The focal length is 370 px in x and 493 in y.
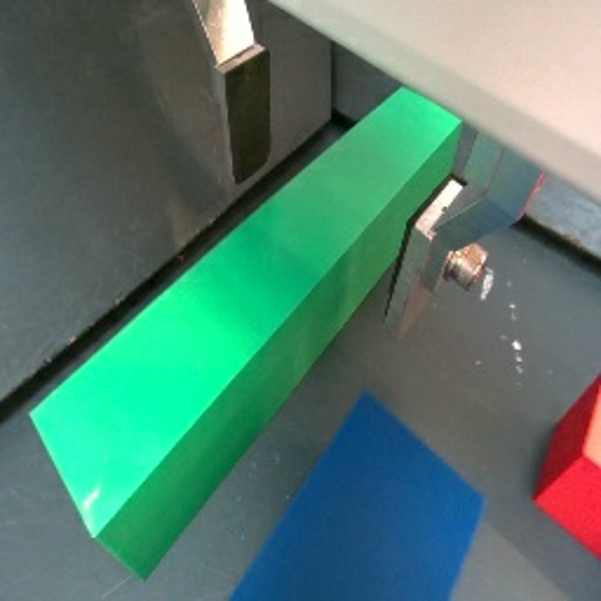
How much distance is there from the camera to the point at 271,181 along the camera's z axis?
0.217 meters

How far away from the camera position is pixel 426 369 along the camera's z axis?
15.2cm

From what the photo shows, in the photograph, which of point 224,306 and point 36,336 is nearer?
point 224,306

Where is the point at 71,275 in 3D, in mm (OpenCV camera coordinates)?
(-91, -8, 150)

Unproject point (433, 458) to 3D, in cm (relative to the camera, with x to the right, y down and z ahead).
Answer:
(3.6, 3.0, 9.4)

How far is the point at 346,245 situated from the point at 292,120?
4.26 inches

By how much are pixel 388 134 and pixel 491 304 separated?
7.6 centimetres

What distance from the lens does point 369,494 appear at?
0.090 m

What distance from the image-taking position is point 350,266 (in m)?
0.144

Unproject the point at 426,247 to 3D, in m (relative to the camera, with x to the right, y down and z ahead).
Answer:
(0.040, -0.013, 0.111)

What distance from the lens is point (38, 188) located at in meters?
0.145

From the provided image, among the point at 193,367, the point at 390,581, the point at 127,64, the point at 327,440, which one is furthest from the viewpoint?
the point at 127,64

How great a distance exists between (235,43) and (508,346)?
0.487 ft

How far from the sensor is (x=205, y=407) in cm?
10.4

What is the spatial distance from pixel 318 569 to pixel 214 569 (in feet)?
0.161

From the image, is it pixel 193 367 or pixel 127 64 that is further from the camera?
pixel 127 64

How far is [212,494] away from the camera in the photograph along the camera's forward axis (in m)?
0.128

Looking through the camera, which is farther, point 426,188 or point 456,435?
point 426,188

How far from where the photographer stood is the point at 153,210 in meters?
0.170

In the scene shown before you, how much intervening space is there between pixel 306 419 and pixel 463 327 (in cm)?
7.8

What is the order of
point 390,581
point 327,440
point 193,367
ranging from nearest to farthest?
point 390,581 < point 193,367 < point 327,440

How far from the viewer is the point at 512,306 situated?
0.168 metres

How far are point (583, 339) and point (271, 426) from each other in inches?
5.46
